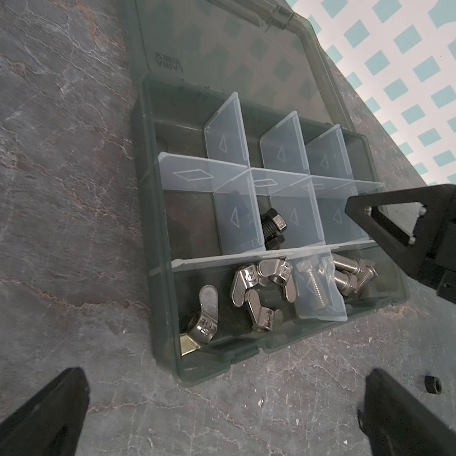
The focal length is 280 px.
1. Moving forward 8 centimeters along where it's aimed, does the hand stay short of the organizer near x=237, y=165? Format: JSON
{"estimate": true}
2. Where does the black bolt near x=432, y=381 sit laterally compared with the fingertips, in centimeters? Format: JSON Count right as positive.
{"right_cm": 29.0}
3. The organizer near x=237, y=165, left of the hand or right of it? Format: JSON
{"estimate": "right"}
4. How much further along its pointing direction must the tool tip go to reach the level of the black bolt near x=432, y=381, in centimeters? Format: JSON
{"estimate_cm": 18.8}
